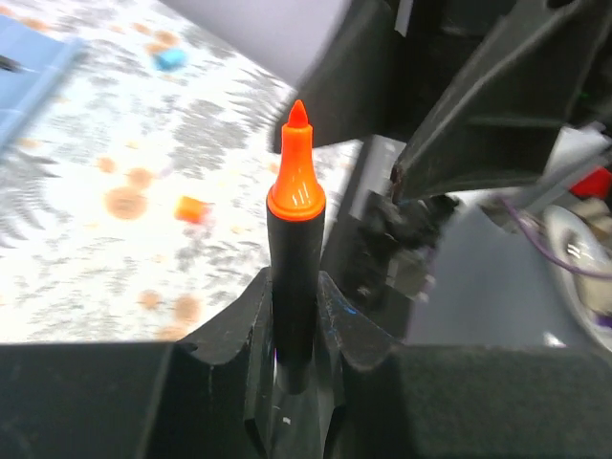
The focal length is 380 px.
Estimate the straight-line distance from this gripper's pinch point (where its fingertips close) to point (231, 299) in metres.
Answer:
0.286

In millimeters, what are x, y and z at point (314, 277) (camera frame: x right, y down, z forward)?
(5, 13, 113)

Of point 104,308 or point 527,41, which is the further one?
point 104,308

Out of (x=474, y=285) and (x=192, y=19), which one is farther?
(x=192, y=19)

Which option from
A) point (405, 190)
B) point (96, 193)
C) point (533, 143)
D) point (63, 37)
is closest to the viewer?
point (405, 190)

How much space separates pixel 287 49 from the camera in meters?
0.662

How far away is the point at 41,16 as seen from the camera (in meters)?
0.499

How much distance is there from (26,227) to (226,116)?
0.993ft

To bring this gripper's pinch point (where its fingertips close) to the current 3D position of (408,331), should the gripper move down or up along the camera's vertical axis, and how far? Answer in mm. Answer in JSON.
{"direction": "down", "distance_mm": 116}

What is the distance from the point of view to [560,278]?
70.4 centimetres

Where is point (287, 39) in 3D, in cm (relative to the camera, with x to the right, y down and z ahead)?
(-1.9, -33.8, 65.1)

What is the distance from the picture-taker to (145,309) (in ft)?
1.229

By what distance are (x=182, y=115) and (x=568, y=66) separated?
0.480 metres

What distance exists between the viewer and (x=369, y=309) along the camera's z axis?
494mm

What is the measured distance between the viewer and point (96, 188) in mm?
413

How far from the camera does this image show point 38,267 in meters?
0.351

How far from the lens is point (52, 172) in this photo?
0.401m

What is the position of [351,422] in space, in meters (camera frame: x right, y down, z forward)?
(0.008, 0.028, 0.056)

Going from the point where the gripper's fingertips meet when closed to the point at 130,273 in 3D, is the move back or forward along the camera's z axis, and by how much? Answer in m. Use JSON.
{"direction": "forward", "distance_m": 0.236}

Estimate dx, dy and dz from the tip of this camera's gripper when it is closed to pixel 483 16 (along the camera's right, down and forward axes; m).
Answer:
(0.078, -0.107, 0.003)

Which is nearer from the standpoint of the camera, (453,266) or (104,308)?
(104,308)

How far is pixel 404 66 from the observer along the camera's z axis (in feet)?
0.592

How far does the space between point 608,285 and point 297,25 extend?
0.729 m

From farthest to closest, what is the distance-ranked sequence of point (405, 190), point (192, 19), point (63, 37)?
1. point (192, 19)
2. point (63, 37)
3. point (405, 190)

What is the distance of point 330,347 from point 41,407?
0.055 m

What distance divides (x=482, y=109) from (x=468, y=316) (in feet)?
1.724

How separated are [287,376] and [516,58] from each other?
129mm
